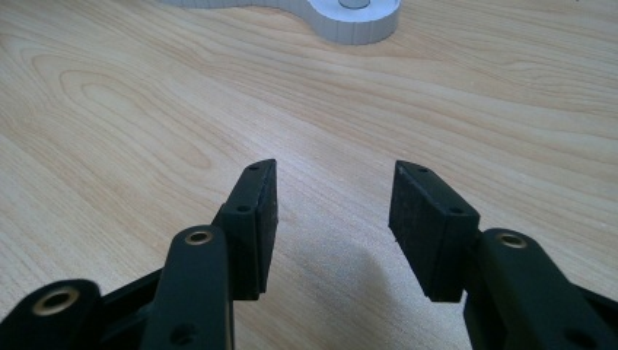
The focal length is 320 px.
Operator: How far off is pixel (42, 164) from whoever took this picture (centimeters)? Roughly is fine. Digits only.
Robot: 15
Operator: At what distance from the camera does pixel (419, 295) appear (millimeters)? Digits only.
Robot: 112
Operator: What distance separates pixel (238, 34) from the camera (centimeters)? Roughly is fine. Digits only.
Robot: 21
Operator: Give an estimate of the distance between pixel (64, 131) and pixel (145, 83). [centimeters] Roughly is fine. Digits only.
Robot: 5
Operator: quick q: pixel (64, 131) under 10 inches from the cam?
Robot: yes
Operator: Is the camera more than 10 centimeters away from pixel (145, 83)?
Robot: yes
